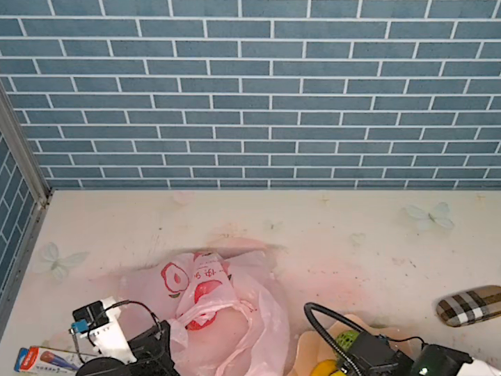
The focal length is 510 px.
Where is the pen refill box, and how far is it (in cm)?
(26, 358), 94.1 cm
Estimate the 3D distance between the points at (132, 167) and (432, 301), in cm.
74.2
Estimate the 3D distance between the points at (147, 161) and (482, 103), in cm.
75.8
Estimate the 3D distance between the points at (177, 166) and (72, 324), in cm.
66.4
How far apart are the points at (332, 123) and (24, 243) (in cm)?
76.0
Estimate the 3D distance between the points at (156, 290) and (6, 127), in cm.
52.5
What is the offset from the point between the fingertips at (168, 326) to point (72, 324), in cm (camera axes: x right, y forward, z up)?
-9.2, -12.7, 2.4
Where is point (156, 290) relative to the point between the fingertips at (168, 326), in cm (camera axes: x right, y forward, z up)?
-5.5, 17.6, 3.4
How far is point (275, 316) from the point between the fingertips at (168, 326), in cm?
20.3
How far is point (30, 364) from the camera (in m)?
0.933
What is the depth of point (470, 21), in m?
0.949
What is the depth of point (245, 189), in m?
1.280
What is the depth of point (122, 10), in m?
0.928
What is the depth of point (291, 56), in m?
0.999
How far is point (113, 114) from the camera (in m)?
1.100
